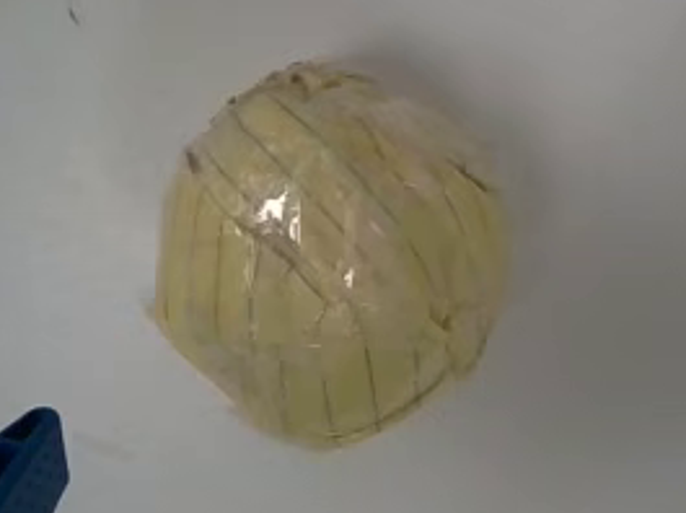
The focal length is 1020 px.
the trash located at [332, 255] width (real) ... 6.4 centimeters
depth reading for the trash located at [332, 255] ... 16.6 centimeters
